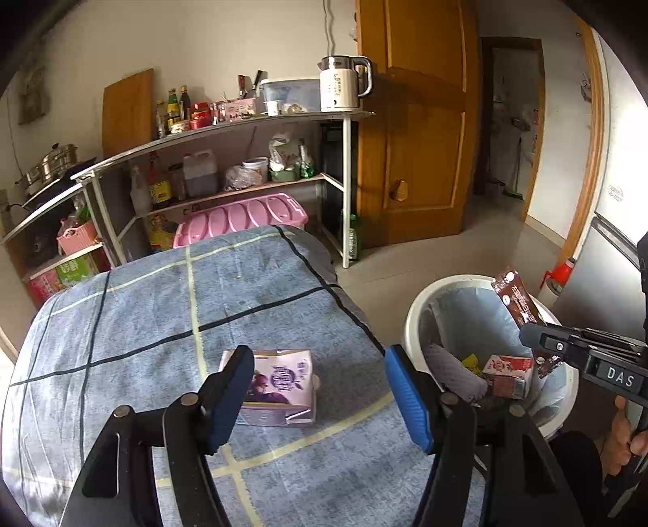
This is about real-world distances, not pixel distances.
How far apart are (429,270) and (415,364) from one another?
111.0 centimetres

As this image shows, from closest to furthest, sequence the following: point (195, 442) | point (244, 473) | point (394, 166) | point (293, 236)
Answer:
point (195, 442) < point (244, 473) < point (293, 236) < point (394, 166)

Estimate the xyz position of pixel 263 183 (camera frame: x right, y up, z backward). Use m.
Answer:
(-0.282, 0.484, -1.114)

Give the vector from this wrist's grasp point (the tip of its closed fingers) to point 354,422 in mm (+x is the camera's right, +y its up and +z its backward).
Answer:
(26, -74, -43)

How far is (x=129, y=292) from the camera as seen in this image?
300mm

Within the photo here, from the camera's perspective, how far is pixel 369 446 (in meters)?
0.15

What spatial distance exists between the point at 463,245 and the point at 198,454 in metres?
1.68

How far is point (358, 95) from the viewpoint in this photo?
2.364 ft

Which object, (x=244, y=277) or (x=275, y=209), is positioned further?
(x=275, y=209)

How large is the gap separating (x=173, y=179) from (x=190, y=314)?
3.416ft

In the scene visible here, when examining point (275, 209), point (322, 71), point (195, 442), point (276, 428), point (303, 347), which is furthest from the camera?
point (275, 209)

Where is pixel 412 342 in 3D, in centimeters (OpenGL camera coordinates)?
(9.0, -5.8, -23.0)

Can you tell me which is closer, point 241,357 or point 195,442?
point 195,442

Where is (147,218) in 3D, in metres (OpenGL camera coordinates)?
(-0.917, 0.342, -1.050)

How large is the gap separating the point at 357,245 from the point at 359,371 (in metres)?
1.05

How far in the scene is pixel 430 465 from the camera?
134mm

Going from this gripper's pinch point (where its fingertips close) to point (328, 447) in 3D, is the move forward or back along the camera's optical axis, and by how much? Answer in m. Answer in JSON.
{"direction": "forward", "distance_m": 0.026}

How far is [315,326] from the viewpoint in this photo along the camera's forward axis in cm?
25.0

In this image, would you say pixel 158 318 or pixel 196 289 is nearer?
pixel 158 318

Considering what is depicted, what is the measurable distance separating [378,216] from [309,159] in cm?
46.1

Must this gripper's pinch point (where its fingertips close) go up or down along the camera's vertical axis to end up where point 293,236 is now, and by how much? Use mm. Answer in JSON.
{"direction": "up", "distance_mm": 113}

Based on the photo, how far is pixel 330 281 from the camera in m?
0.32

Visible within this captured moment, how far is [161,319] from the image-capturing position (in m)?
0.26

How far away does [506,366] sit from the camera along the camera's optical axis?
0.839 ft

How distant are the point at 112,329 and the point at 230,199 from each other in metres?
1.03

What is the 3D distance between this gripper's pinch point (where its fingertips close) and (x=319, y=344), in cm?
10.4

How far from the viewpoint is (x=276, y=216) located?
3.139 ft
